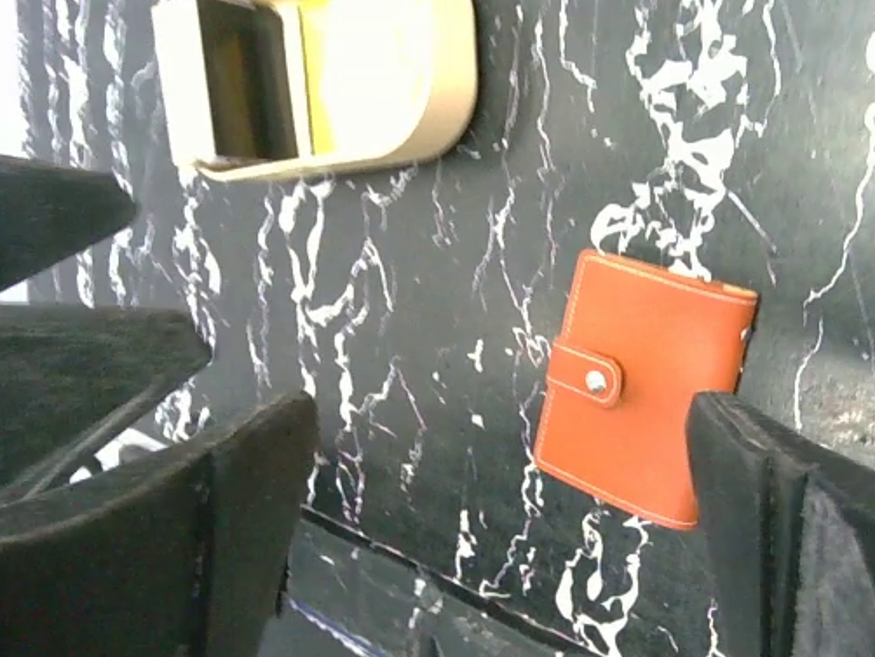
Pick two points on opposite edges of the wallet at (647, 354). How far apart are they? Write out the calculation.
True size ≈ 10.5 cm
Edge pixels: (605, 501), (671, 272)
Size in pixels = √((671 − 605)² + (501 − 272)²) = 238 px
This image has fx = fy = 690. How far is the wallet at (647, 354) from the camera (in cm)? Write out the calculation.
Distance from the camera = focal length × true size / size in pixels = 690 × 10.5 / 238 = 30.4 cm
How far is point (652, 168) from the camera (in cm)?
29.1
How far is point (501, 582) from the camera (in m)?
0.36
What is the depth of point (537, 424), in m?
0.34
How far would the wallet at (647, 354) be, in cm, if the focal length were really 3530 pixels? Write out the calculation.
Distance from the camera = focal length × true size / size in pixels = 3530 × 10.5 / 238 = 155.7 cm
